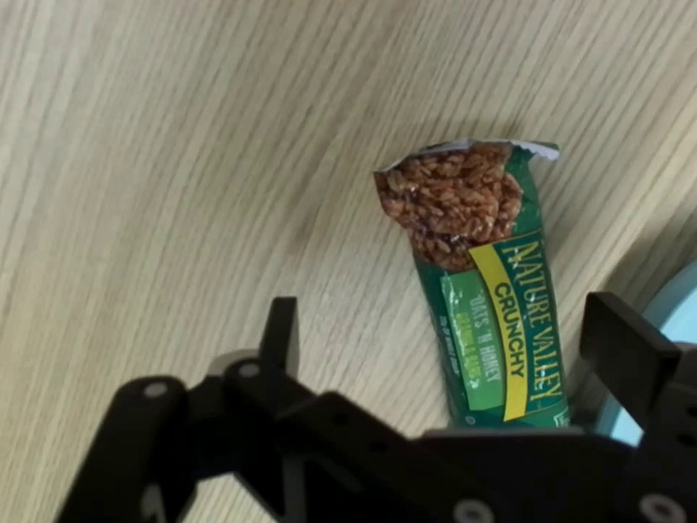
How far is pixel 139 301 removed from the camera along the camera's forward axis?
20.0 cm

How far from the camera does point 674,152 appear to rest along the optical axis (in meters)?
0.18

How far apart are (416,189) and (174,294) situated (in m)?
0.10

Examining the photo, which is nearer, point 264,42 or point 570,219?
point 264,42

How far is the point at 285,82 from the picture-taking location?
17.6cm

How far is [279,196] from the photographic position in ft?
0.62

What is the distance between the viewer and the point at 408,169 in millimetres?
171

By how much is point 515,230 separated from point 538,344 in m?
0.04

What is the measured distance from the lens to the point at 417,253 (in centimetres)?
18.2

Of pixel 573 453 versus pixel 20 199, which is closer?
pixel 573 453

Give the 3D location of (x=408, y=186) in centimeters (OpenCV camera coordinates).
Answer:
(1.9, -2.4, 17.1)

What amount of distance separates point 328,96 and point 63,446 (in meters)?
0.18

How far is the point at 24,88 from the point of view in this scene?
0.17 metres

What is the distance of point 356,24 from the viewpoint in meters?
0.17

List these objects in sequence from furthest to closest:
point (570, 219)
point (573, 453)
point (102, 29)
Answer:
1. point (570, 219)
2. point (102, 29)
3. point (573, 453)

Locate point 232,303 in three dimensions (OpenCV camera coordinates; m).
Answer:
(-0.044, 0.016, 0.201)

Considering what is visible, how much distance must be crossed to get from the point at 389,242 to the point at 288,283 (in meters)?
0.04

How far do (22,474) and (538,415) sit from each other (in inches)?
8.35

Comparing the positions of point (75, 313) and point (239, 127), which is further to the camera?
point (75, 313)

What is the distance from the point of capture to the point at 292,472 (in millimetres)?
95

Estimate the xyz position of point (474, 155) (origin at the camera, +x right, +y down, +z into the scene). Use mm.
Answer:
(40, -33, 167)

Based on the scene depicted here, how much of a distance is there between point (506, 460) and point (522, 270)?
9.9 cm

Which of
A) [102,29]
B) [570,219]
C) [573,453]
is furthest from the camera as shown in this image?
[570,219]
